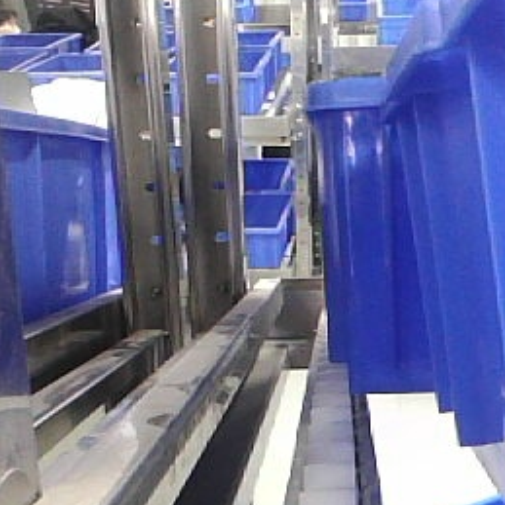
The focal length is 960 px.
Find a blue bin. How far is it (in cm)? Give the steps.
Location: (59, 174)
Endpoints: (52, 119), (74, 303)
Size in the image = √((74 - 52)² + (303 - 119)²) = 185 px
True size ≈ 15.8 cm
Depth = focal length · true size / size in the image = 960 · 15.8 / 185 = 82.0 cm
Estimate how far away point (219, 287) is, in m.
1.001
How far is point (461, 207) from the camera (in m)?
0.311
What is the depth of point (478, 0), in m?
0.206
